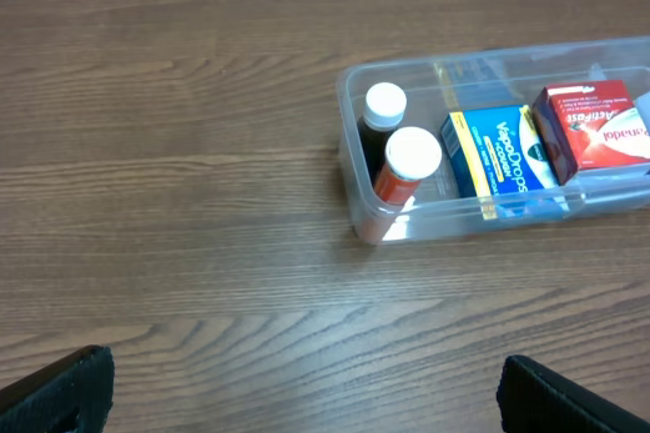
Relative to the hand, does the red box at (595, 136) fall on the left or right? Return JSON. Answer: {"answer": "right"}
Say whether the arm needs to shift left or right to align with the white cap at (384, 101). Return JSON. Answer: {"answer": "right"}
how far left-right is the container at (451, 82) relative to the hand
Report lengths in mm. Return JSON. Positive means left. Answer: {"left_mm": -128}
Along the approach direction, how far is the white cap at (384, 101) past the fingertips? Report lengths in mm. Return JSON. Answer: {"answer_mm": 229}
